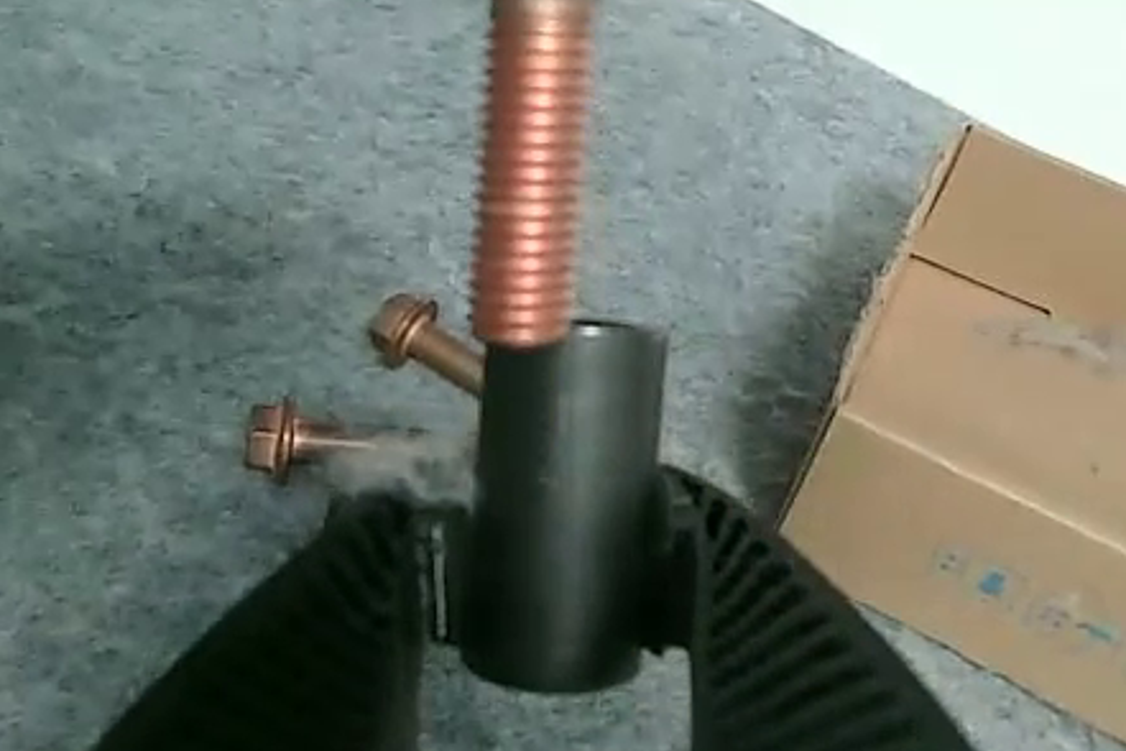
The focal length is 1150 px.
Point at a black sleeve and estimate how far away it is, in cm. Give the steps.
Location: (568, 507)
Edge pixels: (548, 693), (563, 341)
Size in the image = sqrt((563 - 548)^2 + (693 - 341)^2) = 352 px
Real size ≈ 3.2 cm
Depth = focal length * real size / size in the image = 1150 * 3.2 / 352 = 10.5 cm
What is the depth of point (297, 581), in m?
0.100
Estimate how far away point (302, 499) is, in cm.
25.5
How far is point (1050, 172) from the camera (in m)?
0.352
